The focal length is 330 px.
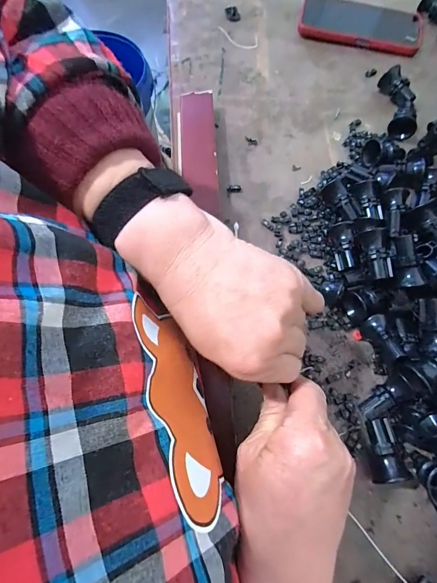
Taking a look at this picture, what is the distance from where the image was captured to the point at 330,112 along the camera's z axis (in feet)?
1.354

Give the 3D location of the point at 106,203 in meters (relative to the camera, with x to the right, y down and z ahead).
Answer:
(-0.067, -0.053, 0.201)

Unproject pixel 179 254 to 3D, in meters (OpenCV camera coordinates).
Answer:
(-0.023, -0.022, 0.197)

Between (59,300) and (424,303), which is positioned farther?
(424,303)

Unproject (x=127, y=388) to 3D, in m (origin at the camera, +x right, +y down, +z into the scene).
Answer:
(-0.042, 0.045, 0.159)

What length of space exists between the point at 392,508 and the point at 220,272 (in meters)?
0.246

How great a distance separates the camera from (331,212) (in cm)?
35.6

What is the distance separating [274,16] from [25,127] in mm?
455

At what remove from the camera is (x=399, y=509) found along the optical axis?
273 millimetres

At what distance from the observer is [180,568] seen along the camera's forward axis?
0.465 ft

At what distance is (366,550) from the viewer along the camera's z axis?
0.857 feet

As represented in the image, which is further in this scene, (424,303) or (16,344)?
(424,303)

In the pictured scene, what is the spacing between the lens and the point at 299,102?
418 millimetres

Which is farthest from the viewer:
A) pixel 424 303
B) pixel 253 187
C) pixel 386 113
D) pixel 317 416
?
pixel 386 113

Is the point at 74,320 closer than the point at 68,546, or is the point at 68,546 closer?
the point at 68,546

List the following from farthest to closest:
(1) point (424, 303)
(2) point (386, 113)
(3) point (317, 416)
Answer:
1. (2) point (386, 113)
2. (1) point (424, 303)
3. (3) point (317, 416)

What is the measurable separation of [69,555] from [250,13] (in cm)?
61.3

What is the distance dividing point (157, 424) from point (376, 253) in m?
0.238

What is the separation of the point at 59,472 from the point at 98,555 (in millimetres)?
32

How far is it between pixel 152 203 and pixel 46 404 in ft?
0.386

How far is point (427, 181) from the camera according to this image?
0.350 meters

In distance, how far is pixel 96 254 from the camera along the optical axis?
0.180m

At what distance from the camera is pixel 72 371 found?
0.148m
